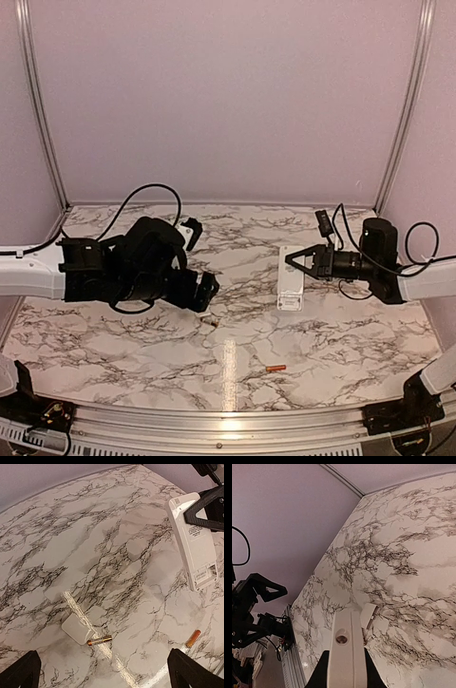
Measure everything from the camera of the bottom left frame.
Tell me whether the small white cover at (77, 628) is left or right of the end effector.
Left.
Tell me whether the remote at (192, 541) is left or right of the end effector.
Right.
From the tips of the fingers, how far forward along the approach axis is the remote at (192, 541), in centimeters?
12.0 centimeters.
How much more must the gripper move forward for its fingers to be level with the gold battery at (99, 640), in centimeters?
13.9 centimeters.
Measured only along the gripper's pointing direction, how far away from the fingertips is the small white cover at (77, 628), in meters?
0.147 meters.
